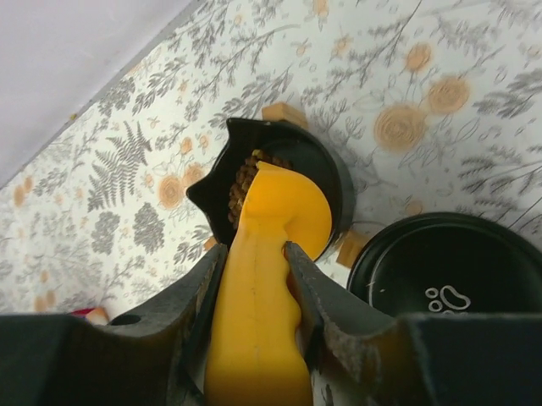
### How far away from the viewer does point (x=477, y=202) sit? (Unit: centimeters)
26.6 centimeters

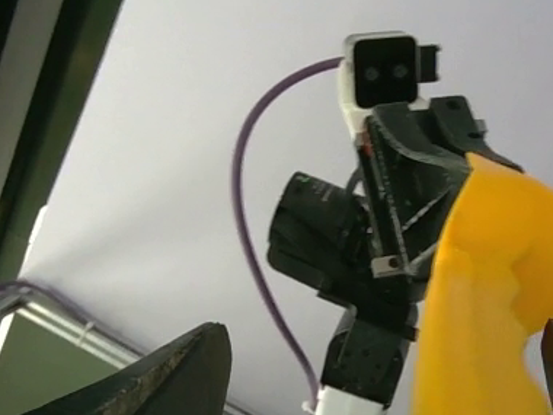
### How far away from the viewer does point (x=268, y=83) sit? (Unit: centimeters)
79.0 centimeters

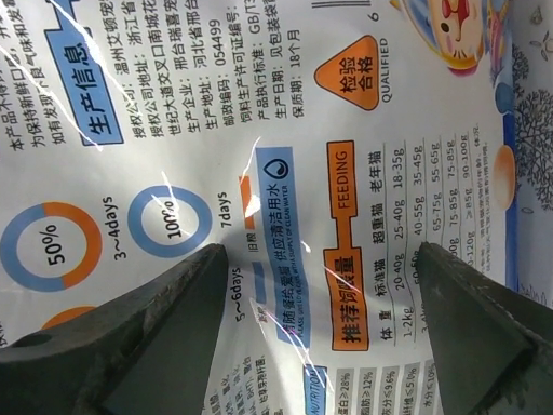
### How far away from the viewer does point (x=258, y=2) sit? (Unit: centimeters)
13.3 centimeters

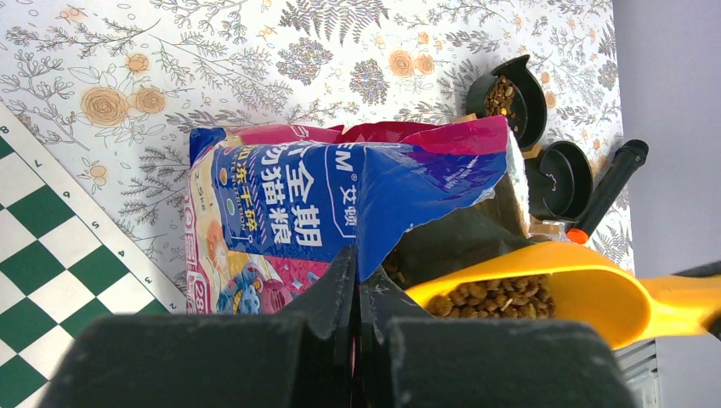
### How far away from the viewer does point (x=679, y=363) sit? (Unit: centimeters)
72.1 centimeters

